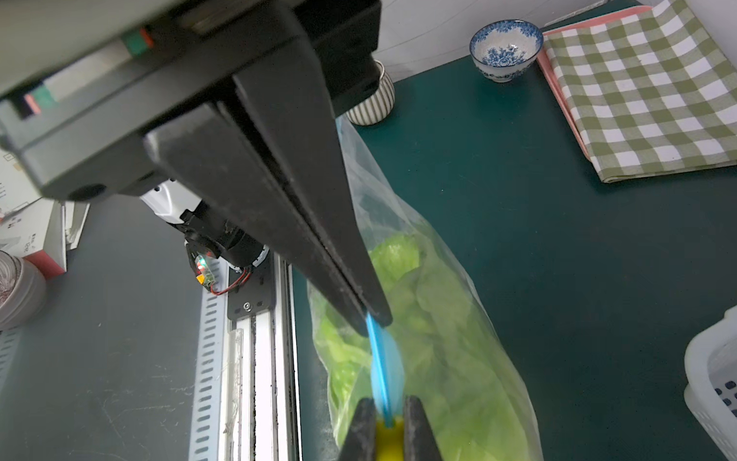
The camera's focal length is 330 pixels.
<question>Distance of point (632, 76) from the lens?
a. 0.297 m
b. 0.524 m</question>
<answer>b.</answer>
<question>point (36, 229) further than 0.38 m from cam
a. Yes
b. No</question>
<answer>a.</answer>
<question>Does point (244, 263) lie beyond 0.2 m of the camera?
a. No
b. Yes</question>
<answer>b.</answer>
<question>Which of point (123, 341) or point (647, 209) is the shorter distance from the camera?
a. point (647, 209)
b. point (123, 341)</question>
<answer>a.</answer>
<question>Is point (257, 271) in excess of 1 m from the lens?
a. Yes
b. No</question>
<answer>b.</answer>
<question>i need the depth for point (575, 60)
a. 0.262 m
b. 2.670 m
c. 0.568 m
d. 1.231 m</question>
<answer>c.</answer>
